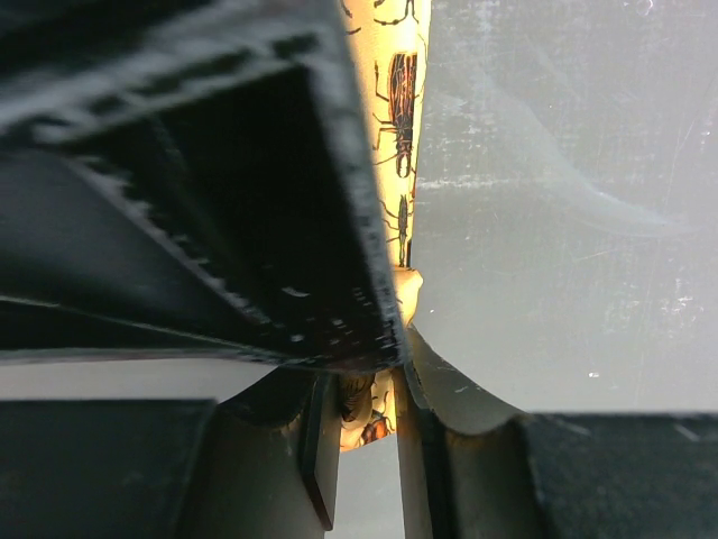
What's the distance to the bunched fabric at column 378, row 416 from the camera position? Roughly 14.5 cm from the viewpoint.
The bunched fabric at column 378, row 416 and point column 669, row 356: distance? Roughly 12.0 cm in a straight line.
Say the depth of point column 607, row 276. Its depth is about 15.9 cm.
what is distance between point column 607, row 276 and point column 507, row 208 Close to 4.8 cm.
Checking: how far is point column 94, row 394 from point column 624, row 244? 19.7 cm or so.
